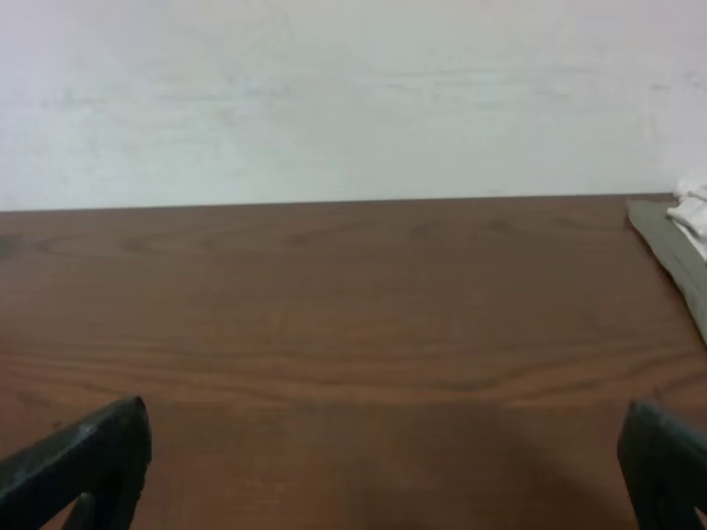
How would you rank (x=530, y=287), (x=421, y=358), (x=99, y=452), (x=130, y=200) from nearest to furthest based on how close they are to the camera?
(x=99, y=452) < (x=421, y=358) < (x=530, y=287) < (x=130, y=200)

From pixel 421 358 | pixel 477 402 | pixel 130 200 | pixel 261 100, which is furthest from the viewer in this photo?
pixel 130 200

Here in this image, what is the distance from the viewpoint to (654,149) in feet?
1.80

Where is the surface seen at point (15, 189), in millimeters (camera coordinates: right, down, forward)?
(-458, -103, 673)

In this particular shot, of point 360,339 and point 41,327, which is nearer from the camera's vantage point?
point 360,339

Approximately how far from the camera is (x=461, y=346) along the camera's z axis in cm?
36.4

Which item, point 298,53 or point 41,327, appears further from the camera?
point 298,53

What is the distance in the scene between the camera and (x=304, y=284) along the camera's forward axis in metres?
0.46

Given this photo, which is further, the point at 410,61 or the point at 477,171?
the point at 477,171

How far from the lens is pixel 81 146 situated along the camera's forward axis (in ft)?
2.07

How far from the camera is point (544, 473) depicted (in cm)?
26.5

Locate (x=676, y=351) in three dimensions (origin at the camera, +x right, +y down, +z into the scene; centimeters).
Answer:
(23.9, 6.4, 33.6)

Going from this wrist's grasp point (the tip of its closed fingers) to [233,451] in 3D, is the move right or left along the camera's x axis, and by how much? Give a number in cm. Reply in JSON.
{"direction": "left", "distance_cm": 8.0}

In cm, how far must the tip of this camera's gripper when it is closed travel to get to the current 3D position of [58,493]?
5.4

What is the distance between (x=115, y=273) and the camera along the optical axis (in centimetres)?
51.1

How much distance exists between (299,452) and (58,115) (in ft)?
1.81

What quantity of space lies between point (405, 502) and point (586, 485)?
0.10 metres

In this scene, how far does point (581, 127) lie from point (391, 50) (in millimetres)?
240

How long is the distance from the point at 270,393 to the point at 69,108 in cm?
48.6

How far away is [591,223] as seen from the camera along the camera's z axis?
517 mm

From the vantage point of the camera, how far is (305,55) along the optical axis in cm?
54.3

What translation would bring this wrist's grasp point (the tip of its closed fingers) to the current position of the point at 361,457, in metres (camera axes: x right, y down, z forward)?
(0.000, 0.081, 0.193)

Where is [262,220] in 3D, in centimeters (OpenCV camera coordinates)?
(-11.0, -5.5, 59.5)

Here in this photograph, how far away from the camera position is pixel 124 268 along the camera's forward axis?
51.5 centimetres

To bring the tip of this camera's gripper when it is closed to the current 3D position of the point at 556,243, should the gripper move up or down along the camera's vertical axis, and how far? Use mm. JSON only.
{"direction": "up", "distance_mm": 57}

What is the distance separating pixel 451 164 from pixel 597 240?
19.6cm

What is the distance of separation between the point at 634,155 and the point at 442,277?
311 mm
